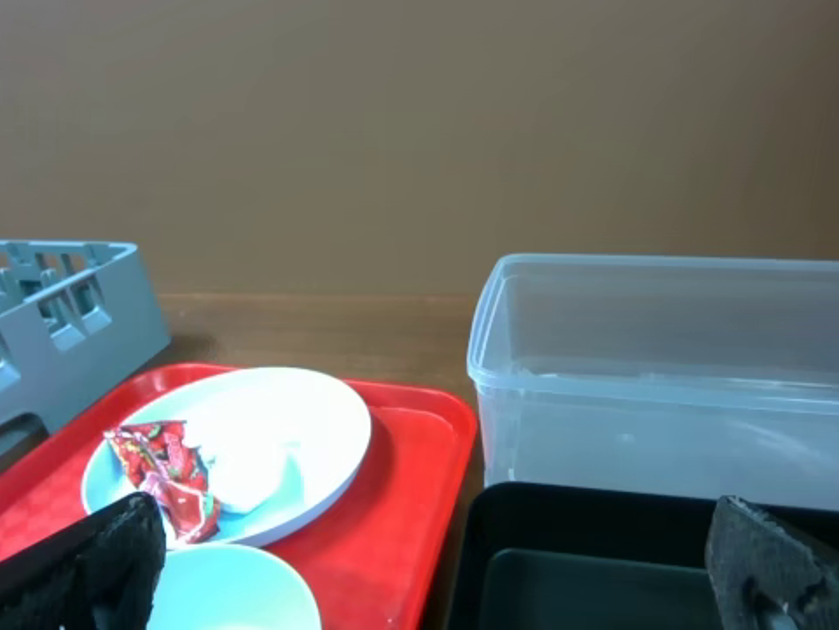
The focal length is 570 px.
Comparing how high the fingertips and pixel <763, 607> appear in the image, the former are higher.
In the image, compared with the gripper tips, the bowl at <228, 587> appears lower.
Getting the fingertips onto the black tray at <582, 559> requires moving 7.9 centimeters to the right, 17.7 centimeters down and 15.3 centimeters forward.
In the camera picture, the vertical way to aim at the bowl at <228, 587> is down.
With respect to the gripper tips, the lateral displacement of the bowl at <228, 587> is 9.7 centimeters to the left.
